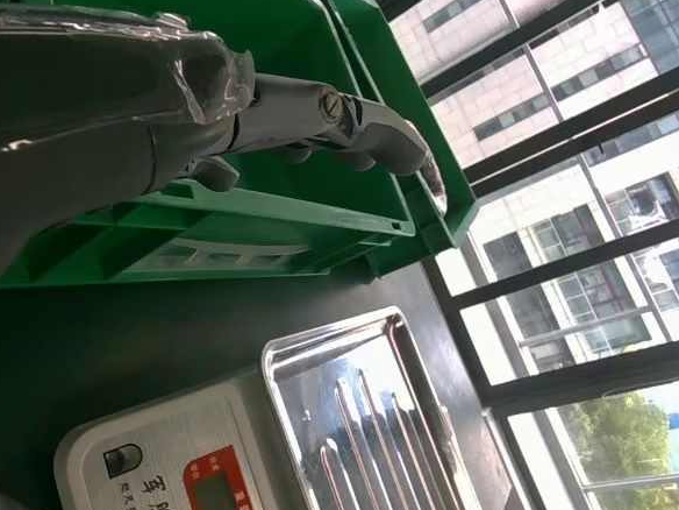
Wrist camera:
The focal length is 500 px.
In three-dimensional space, how far apart are the point at <297, 412> and the point at <94, 327> in inches?

They're about 5.1 in apart.

What distance is the point at <16, 333> from the camera at in inches?

The point at <16, 333> sits about 9.6 in away.

Between the point at <59, 250> and the point at <16, 333>, how far is it in inches?

Estimated: 2.1 in.

Between the point at <59, 250> and the point at <297, 412>, how much farther out is the latter in inches?

1.9 in.

Estimate how far from the lens the point at <35, 399> is. Answer in inches.

Roughly 9.4 in from the viewpoint.

Which lies at a shorter distance from the camera: the point at <94, 327> or the point at <331, 73>?

That would be the point at <94, 327>.

What depth does the camera see the point at <265, 454> at in inches?

The camera is 10.2 in from the point at <265, 454>.

